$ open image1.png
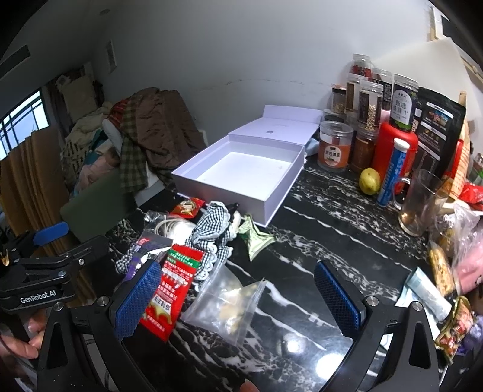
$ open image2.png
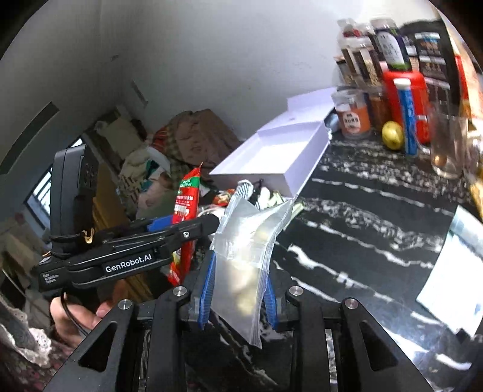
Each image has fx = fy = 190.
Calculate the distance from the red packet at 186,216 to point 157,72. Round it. Approximately 160 cm.
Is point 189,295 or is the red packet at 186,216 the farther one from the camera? The red packet at 186,216 is further.
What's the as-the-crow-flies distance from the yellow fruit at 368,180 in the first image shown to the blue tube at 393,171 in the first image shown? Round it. I get 6 cm.
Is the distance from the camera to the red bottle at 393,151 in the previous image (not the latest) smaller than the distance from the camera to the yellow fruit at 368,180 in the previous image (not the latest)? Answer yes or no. yes
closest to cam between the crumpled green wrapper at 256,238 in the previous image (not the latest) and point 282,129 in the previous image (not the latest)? Should be the crumpled green wrapper at 256,238 in the previous image (not the latest).
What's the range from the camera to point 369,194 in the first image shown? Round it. Looks like 33 cm.
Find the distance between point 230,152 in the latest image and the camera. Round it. Approximately 105 cm.
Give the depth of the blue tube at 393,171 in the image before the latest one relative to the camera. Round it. Looks like 26 cm.
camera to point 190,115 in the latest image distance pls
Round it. That's 95 cm.
